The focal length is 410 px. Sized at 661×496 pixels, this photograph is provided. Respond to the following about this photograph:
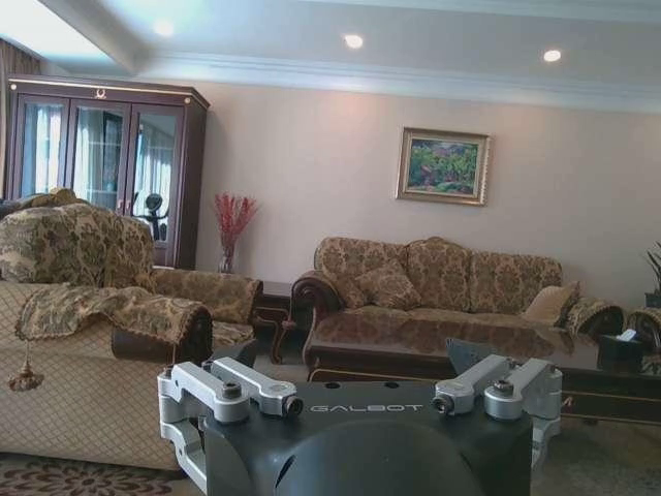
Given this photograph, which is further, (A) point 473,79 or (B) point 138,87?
(A) point 473,79

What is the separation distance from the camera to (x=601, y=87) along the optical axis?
140.18 inches

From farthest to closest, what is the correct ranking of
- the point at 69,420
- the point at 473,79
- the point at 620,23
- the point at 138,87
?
1. the point at 473,79
2. the point at 138,87
3. the point at 620,23
4. the point at 69,420

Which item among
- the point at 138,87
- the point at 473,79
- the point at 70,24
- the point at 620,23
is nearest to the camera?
the point at 620,23

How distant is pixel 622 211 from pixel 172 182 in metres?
3.904

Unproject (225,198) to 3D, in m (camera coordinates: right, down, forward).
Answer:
(-0.901, -0.466, 3.473)

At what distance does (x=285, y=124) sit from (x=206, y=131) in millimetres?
733

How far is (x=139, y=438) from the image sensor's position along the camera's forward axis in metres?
1.439

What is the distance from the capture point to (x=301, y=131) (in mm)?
3682

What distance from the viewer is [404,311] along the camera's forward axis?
308.9cm

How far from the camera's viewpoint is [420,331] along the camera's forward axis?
2.070m

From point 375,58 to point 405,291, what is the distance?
200.0 centimetres

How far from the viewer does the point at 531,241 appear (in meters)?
3.632

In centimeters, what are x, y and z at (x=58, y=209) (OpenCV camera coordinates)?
(-111.4, -18.1, 164.9)

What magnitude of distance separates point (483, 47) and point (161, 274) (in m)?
2.852

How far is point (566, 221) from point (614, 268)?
23.31 inches

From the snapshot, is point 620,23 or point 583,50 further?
point 583,50

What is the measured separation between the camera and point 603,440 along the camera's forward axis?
2.106 m

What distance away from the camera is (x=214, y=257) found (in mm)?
3727

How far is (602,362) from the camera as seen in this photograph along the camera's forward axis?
1737 mm

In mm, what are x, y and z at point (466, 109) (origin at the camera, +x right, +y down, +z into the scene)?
(1211, -1295, 3630)

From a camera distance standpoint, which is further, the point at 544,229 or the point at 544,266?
the point at 544,229

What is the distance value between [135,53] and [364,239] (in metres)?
2.669
